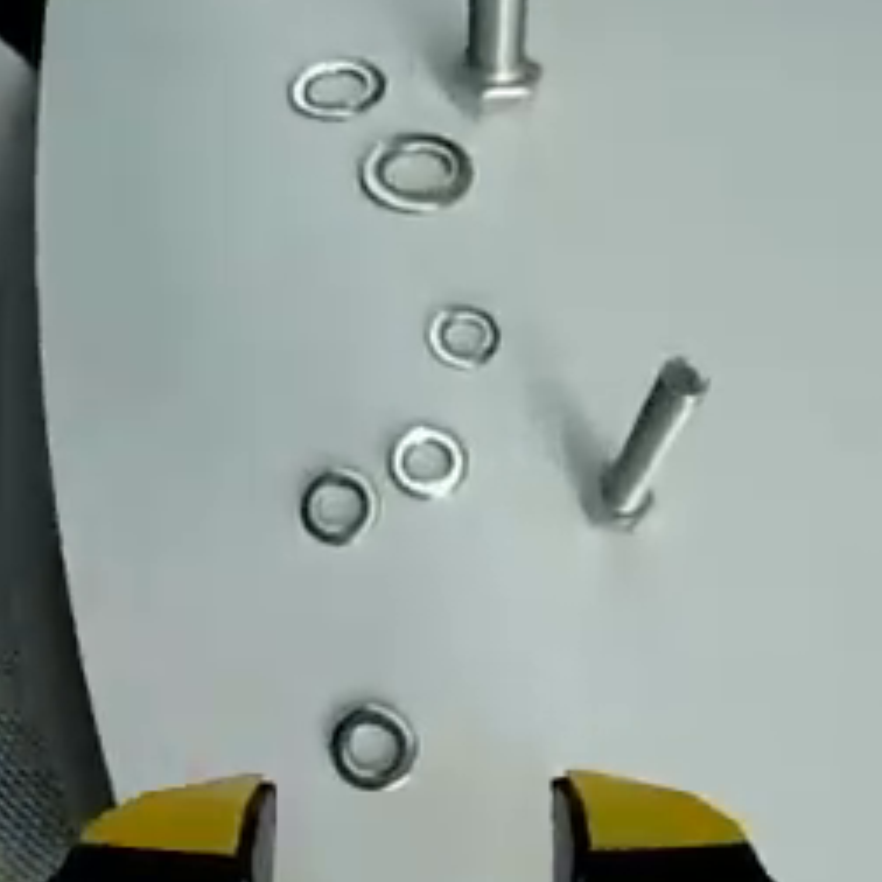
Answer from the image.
Facing the camera, which way do I nudge the smaller stud near (642, 446) so it gets nearer the large threaded stud near (502, 12), my right or left? Right.
For the large threaded stud near (502, 12) to have a larger x coordinate than the smaller stud near (642, 446), which way must the x-axis increase across the image: left or right? Left.
If objects in the photo were listed from top to bottom, which of the large threaded stud near (502, 12) or the small washer near (372, 747) would come earlier? The large threaded stud.
